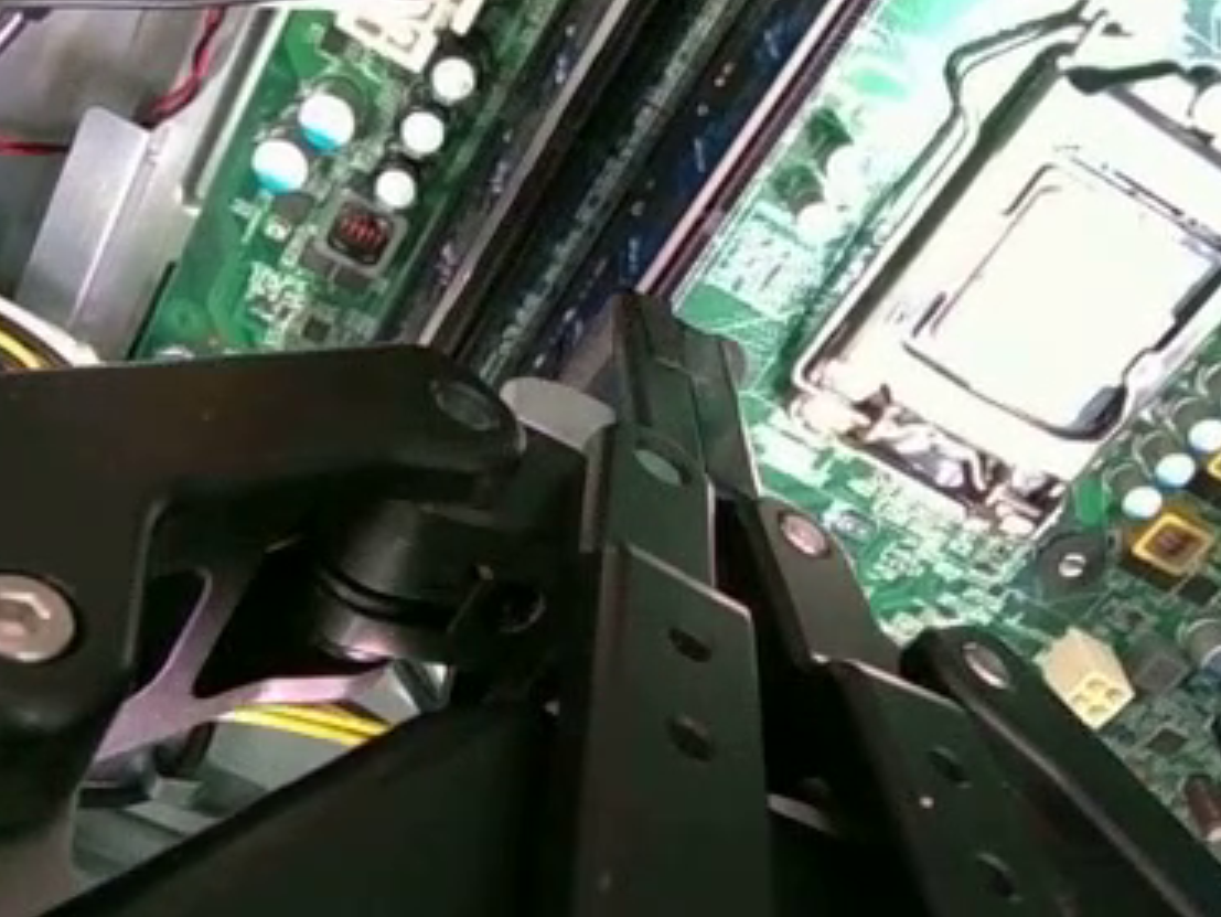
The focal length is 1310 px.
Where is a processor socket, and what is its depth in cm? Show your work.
Position in the image: (1086, 240)
Edges: (942, 490), (1165, 77)
Size in pixels = sqrt((1165 - 942)^2 + (490 - 77)^2) = 469 px
Actual size ≈ 7.1 cm
Distance = focal length * actual size / size in pixels = 1310 * 7.1 / 469 = 19.8 cm
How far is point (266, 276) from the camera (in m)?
0.204
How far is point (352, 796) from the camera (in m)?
0.075
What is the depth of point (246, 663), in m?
0.106
